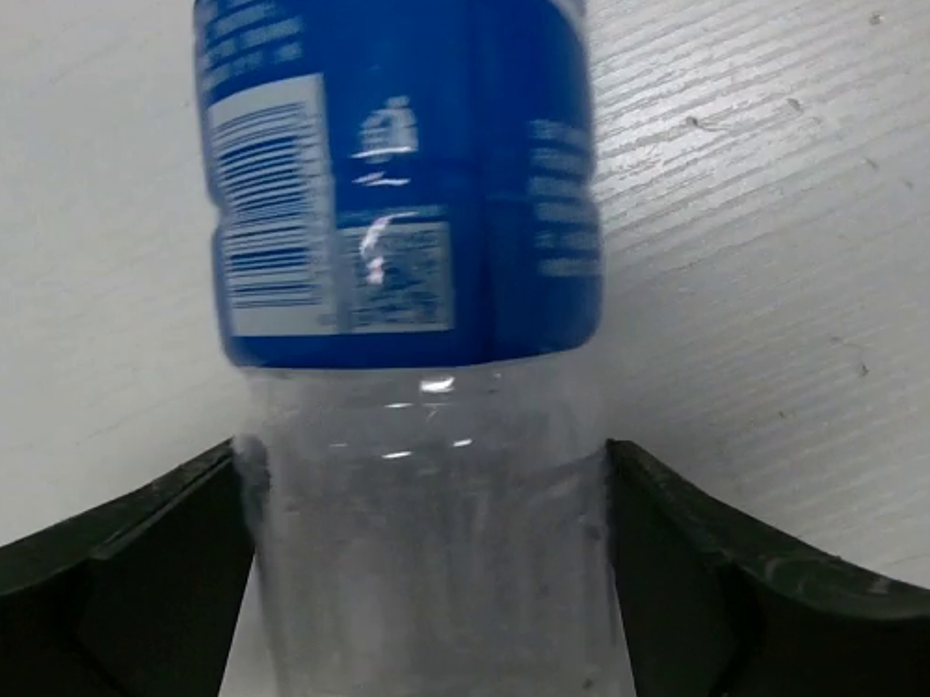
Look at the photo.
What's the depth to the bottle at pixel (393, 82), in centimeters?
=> 8.9 cm
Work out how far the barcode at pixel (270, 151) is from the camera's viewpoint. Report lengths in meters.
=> 0.093 m
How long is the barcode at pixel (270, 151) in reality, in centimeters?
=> 3.2 cm
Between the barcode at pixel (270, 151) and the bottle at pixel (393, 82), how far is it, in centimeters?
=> 1.8 cm
